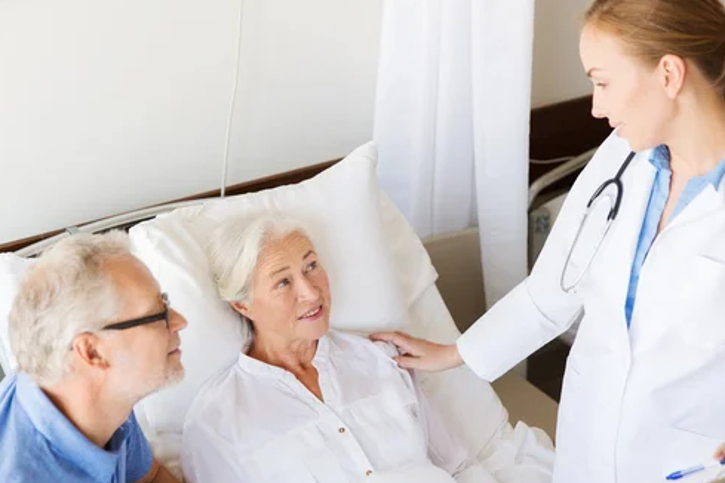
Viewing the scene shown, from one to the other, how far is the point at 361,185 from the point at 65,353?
0.87 meters

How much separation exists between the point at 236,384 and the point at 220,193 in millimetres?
610

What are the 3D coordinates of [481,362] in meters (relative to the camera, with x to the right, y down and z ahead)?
(0.24, 0.24, 2.26)

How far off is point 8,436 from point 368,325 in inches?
33.6

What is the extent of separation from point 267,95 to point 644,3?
3.46 feet

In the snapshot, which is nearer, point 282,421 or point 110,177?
point 282,421

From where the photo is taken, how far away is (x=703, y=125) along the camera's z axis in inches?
74.6

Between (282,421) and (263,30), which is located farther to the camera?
(263,30)

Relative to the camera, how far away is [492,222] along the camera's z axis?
9.00ft

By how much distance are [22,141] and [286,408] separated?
0.80 meters

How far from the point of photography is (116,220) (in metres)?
2.43

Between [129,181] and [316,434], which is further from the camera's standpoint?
[129,181]

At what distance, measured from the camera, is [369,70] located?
276cm

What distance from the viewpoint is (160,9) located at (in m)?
2.42

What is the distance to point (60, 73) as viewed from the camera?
2.35 metres

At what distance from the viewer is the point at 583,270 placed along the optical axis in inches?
82.3

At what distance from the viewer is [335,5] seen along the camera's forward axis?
8.69 feet

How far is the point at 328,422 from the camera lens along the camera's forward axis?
2.13m

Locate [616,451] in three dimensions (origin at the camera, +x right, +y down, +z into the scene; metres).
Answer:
(0.46, 0.38, 2.05)

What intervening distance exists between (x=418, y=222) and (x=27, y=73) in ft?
3.29

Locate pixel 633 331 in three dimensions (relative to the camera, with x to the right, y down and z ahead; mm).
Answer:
(482, 159, 1994)
